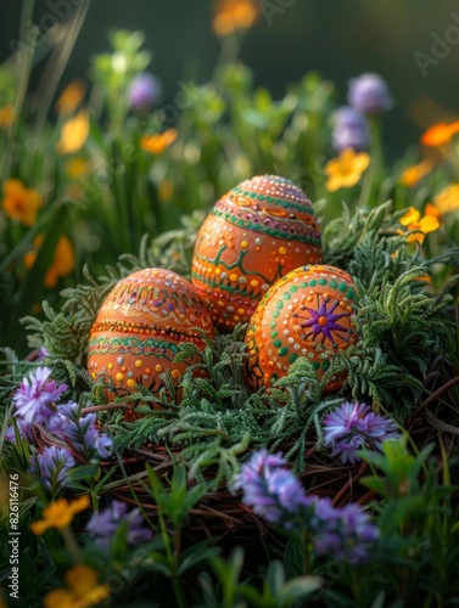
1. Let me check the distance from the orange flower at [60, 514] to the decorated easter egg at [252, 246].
148 mm.
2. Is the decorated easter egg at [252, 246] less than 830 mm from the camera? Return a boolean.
True
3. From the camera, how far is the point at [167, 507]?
358 mm.
